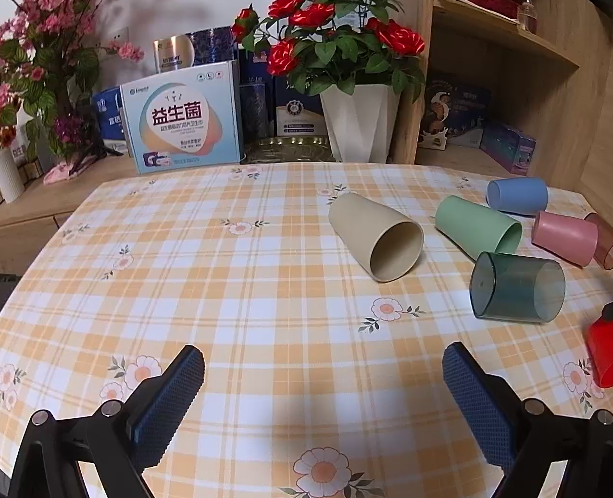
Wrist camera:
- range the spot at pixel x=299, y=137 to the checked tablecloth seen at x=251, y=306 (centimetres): 59
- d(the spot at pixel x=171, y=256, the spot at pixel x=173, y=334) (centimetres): 12
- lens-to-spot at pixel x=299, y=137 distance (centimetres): 75
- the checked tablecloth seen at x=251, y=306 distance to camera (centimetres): 28
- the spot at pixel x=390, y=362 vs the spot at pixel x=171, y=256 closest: spot at pixel x=390, y=362
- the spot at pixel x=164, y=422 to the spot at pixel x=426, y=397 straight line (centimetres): 20
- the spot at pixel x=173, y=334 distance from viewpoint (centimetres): 26
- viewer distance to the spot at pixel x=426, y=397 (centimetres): 20
